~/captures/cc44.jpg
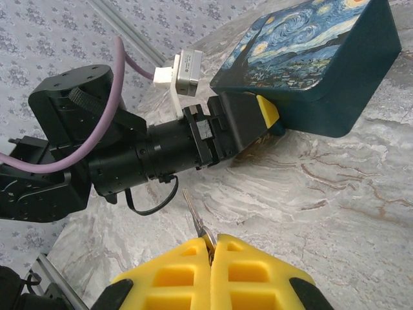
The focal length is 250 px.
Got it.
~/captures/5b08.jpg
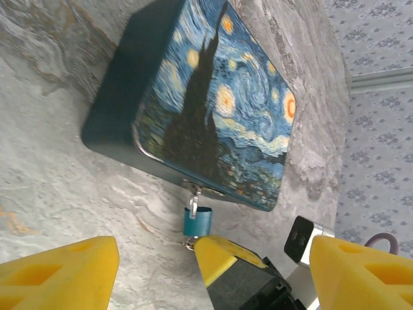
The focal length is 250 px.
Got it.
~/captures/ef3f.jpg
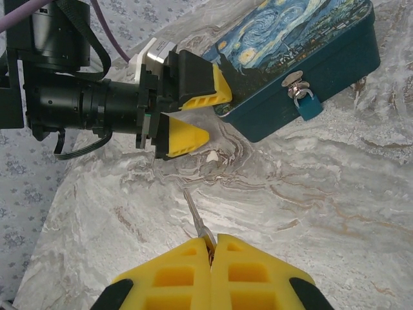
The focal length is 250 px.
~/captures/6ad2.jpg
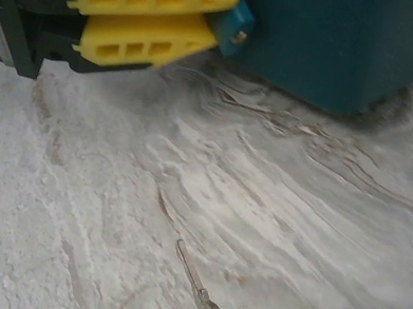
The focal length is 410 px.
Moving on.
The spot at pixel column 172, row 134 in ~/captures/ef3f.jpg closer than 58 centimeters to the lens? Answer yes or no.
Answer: yes
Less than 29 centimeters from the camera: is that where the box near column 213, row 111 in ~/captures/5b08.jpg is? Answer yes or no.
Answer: yes
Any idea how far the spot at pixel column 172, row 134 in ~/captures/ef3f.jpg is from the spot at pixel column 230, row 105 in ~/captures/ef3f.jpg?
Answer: I get 10.3 centimeters.
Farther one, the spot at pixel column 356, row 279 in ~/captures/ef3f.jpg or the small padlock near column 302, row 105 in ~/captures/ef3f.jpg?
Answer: The small padlock near column 302, row 105 in ~/captures/ef3f.jpg lies farther out.
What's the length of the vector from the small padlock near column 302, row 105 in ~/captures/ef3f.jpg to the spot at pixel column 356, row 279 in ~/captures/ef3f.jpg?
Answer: It comes to 17.2 centimeters.
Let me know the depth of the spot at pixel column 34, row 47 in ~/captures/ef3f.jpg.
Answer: It's roughly 22.3 centimeters from the lens.
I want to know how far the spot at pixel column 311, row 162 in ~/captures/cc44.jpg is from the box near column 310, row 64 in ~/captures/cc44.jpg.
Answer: My estimate is 9.5 centimeters.
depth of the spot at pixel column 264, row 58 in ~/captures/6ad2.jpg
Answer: 19.9 centimeters or so.
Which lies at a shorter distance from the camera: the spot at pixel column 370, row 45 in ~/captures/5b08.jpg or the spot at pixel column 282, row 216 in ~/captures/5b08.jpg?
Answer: The spot at pixel column 282, row 216 in ~/captures/5b08.jpg, I think.
